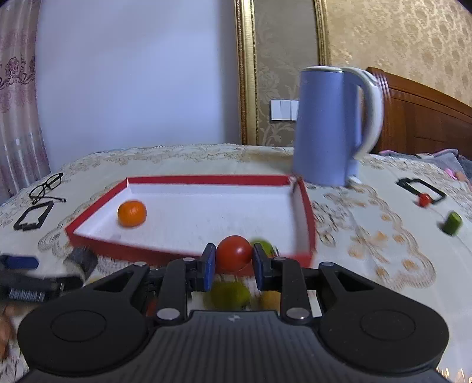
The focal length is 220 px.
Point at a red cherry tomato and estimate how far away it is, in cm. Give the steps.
Pixel: (233, 250)
Endpoints: (234, 235), (234, 271)
Span in pixels = 271 − 235 = 36 px
Real span ≈ 2.3 cm
Distance = focal length × real span / span in pixels = 220 × 2.3 / 36 = 14.1 cm
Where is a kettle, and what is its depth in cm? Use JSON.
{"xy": [330, 143], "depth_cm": 36.9}
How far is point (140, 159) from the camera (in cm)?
61.1
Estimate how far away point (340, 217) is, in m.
0.299
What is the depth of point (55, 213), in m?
0.347
